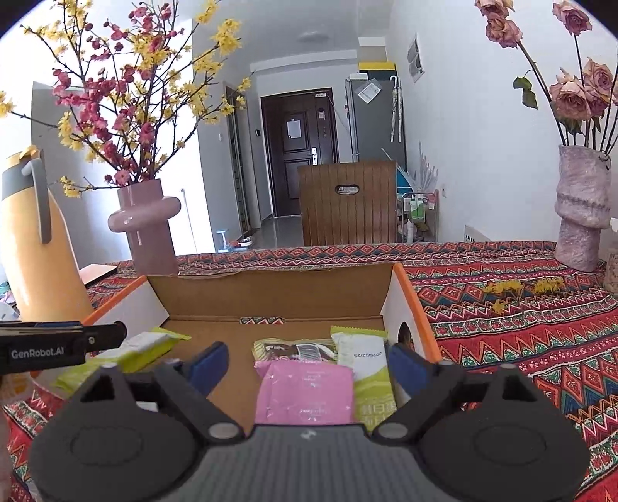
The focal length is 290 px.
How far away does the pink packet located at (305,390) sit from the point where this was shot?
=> Somewhere near 17.0 cm.
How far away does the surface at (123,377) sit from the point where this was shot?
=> Somewhere near 7.0 cm.
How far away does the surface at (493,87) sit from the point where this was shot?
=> Somewhere near 76.4 cm.
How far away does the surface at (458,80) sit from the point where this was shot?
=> Somewhere near 104.7 cm.
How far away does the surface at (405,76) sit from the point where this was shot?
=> Somewhere near 203.0 cm.
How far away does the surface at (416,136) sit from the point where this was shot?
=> Somewhere near 214.6 cm.
